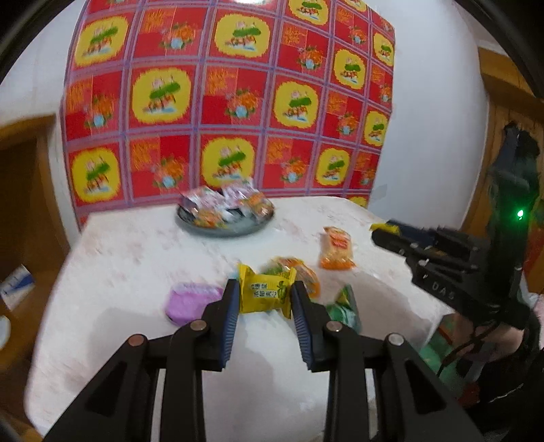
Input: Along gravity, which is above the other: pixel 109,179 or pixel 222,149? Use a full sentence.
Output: The one that's higher is pixel 222,149.
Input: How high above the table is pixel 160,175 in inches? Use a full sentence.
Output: Relative to the table, the height of pixel 160,175 is 2.3 in.
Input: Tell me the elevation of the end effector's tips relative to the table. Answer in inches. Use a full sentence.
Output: The tool tip's height over the table is 3.0 in.
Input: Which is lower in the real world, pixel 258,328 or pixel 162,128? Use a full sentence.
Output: The one that's lower is pixel 258,328.
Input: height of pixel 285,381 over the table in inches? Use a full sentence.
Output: Relative to the table, the height of pixel 285,381 is 0.0 in.
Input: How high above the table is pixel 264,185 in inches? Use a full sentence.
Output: Relative to the table, the height of pixel 264,185 is 0.8 in.
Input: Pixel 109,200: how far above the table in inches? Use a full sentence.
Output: Pixel 109,200 is 0.7 in above the table.
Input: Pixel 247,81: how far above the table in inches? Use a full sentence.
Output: Pixel 247,81 is 10.2 in above the table.
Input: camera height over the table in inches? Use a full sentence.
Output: The lens's height over the table is 6.8 in.
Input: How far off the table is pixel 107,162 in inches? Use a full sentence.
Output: Measured up from the table, pixel 107,162 is at 3.9 in.
